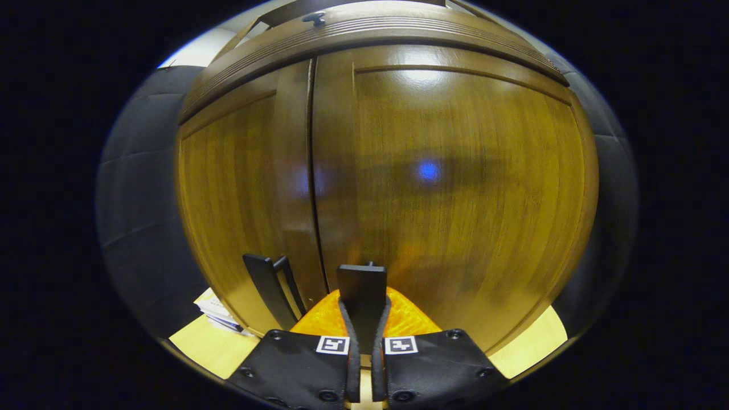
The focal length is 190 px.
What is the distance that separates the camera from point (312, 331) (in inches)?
2.93

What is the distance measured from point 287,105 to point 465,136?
0.13 metres

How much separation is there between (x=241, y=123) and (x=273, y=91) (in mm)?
47

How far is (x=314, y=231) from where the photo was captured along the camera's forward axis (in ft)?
0.45

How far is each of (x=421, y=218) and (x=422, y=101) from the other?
3.53 inches

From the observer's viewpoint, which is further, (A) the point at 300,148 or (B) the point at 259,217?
(B) the point at 259,217

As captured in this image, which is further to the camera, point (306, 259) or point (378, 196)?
point (306, 259)

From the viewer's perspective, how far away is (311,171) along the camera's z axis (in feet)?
0.42

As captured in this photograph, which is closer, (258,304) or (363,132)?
(363,132)

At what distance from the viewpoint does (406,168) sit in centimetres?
11.2

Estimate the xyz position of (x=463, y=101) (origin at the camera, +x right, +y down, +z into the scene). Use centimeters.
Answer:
(6.4, -8.2, 9.0)

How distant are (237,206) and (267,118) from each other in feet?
0.33

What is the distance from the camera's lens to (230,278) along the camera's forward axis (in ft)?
0.65

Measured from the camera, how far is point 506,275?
11.7 cm

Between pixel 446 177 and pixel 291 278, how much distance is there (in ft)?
0.53

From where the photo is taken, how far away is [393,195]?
119 millimetres

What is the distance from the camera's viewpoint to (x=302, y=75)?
0.10 metres

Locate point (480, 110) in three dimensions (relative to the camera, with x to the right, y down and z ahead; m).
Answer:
(0.076, -0.076, 0.089)

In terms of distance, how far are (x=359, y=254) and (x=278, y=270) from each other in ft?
0.23

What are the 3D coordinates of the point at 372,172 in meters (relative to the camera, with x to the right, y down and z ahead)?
(0.003, -0.027, 0.117)

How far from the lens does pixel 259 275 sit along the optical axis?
0.12m

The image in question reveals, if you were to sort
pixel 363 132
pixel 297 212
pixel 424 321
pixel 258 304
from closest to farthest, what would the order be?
pixel 424 321
pixel 363 132
pixel 297 212
pixel 258 304

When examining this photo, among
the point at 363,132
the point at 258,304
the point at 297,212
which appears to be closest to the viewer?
the point at 363,132
